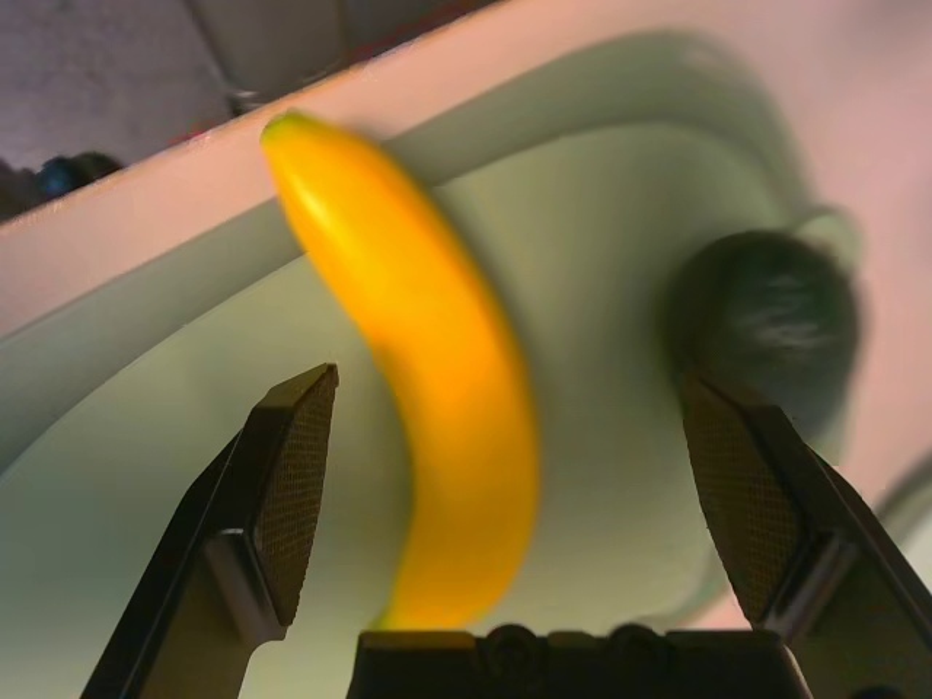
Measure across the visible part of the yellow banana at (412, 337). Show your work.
Physical span ~ 15.0 cm
Edges: (364, 140), (481, 616)
Span in the image = sqrt((481 - 364)**2 + (616 - 140)**2) = 490 px
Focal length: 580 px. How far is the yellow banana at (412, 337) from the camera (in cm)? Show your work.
Distance from the camera = focal length * physical span / span in the image = 580 * 15.0 / 490 = 17.8 cm
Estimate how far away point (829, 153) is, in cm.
21.3
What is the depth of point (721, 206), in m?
0.199
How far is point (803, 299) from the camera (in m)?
0.163
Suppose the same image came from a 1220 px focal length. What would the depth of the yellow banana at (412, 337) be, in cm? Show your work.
Distance from the camera = focal length * physical span / span in the image = 1220 * 15.0 / 490 = 37.3 cm
